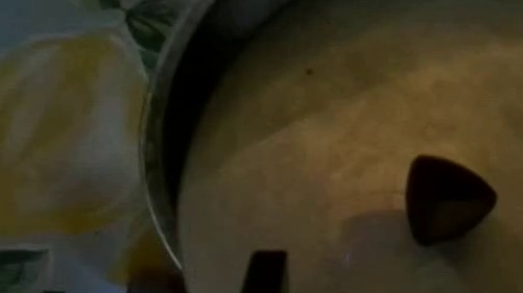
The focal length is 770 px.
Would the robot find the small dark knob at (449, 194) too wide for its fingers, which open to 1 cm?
yes

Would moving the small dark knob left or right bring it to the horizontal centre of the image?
left

